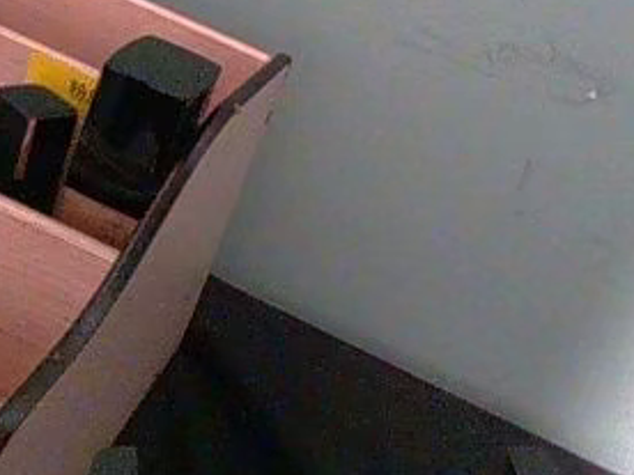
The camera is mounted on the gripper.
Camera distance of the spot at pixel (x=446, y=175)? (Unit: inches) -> approximately 16.2 in
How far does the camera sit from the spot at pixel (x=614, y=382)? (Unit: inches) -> approximately 17.1 in
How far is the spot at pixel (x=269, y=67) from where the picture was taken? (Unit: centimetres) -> approximately 31.1 cm
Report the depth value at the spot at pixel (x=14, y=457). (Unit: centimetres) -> approximately 20.0 cm
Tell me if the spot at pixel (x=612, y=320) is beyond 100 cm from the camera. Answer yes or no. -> no
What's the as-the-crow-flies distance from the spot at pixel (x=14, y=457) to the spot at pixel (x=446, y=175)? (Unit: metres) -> approximately 0.258 m
